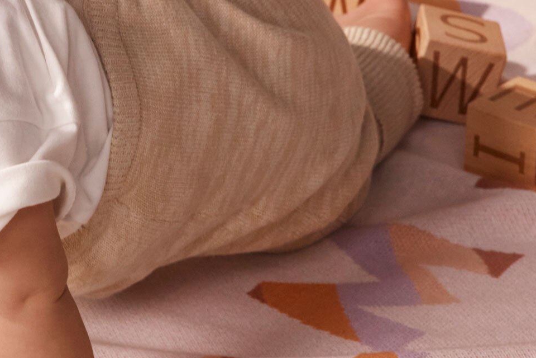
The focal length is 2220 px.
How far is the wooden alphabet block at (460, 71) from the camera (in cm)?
165.0
